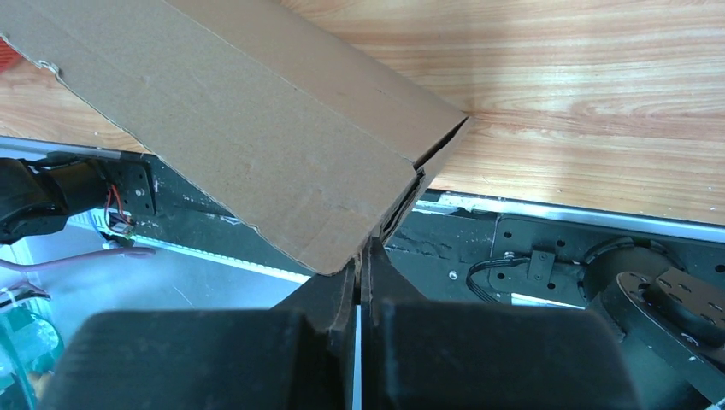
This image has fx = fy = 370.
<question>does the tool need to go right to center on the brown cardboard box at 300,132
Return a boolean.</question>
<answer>False</answer>
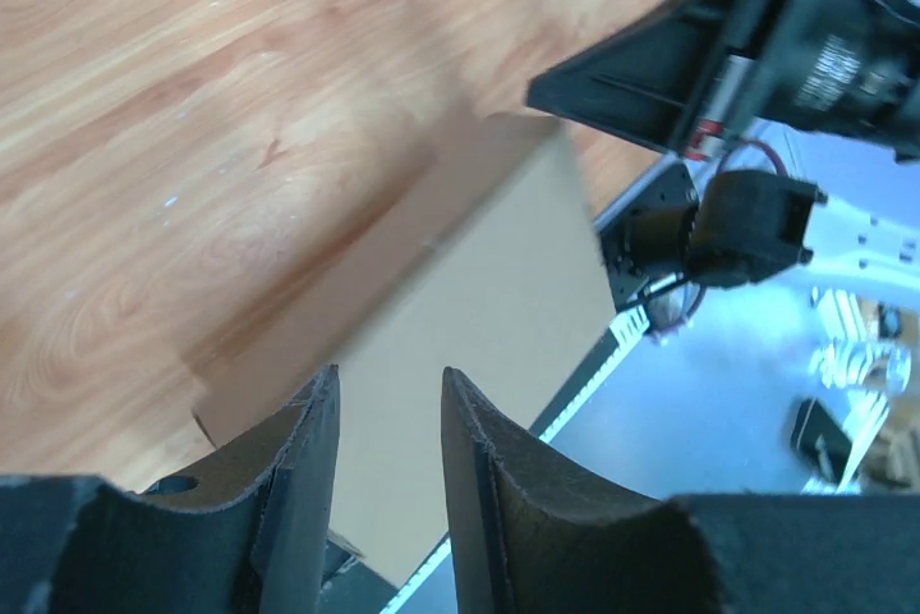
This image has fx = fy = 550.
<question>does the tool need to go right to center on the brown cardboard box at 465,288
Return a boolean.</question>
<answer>True</answer>
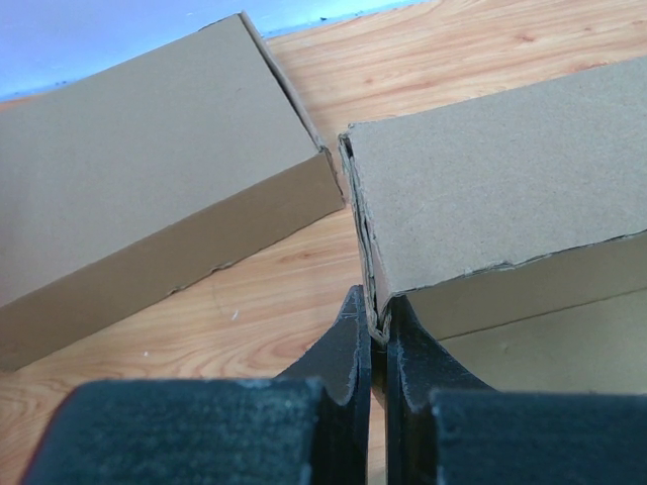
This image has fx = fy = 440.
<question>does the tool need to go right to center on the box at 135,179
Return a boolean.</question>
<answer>False</answer>
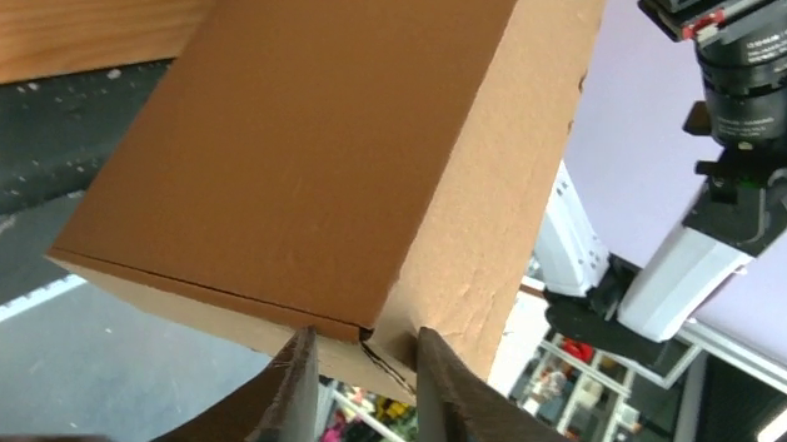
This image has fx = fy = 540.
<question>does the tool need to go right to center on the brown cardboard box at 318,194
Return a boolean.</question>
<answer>False</answer>
